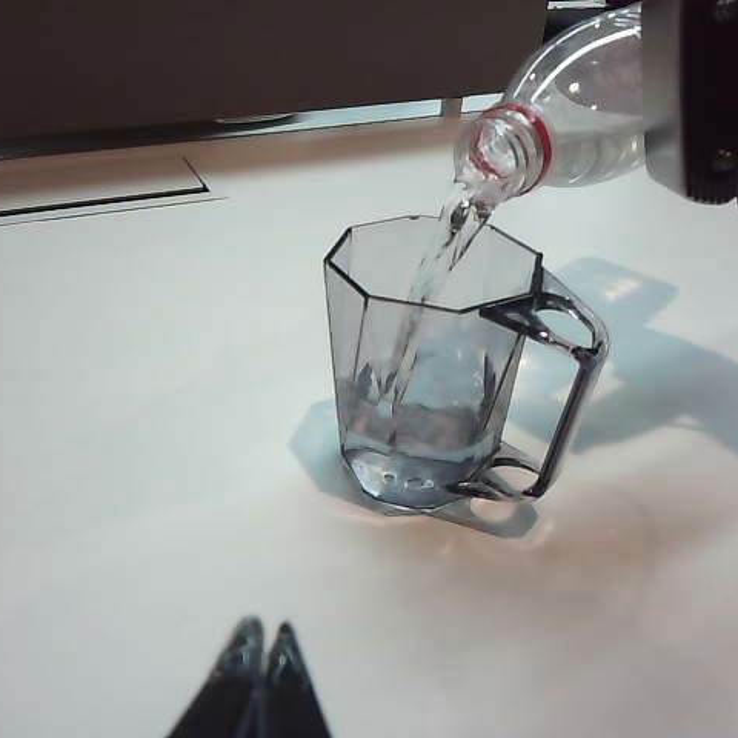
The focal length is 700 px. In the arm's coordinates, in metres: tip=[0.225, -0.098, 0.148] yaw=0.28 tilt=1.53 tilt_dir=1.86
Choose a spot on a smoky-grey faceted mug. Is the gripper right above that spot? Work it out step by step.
Smoky-grey faceted mug: pixel (446, 371)
Where the gripper would land: below the picture
Gap right in the picture ≈ 0.047 m
Gap up in the picture ≈ 0.154 m
Picture right, in the arm's axes = (cos(yaw), sin(yaw)) = (cos(0.28), sin(0.28)) = (0.961, 0.276)
Picture up, in the arm's axes = (-sin(yaw), cos(yaw)) = (-0.276, 0.961)
Move = gap right * picture right + gap up * picture up = 0.047 * (0.961, 0.276) + 0.154 * (-0.276, 0.961) = (0.003, 0.161) m
Goal = tip + move = (0.225, -0.098) + (0.003, 0.161) = (0.228, 0.063) m
Length of the move = sqrt(0.003^2 + 0.161^2) = 0.161 m
Lined up (within 0.02 m)? 0.161 >= 0.02, so no
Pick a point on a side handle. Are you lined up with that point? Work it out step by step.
Side handle: pixel (580, 383)
Where the gripper would land: below the picture
Gap right in the picture ≈ 0.090 m
Gap up in the picture ≈ 0.140 m
Picture right, in the arm's axes = (cos(yaw), sin(yaw)) = (cos(0.28), sin(0.28)) = (0.961, 0.276)
Picture up, in the arm's axes = (-sin(yaw), cos(yaw)) = (-0.276, 0.961)
Move = gap right * picture right + gap up * picture up = 0.090 * (0.961, 0.276) + 0.140 * (-0.276, 0.961) = (0.048, 0.159) m
Goal = tip + move = (0.225, -0.098) + (0.048, 0.159) = (0.273, 0.061) m
Length of the move = sqrt(0.048^2 + 0.159^2) = 0.166 m
Lined up (within 0.02 m)? 0.166 >= 0.02, so no
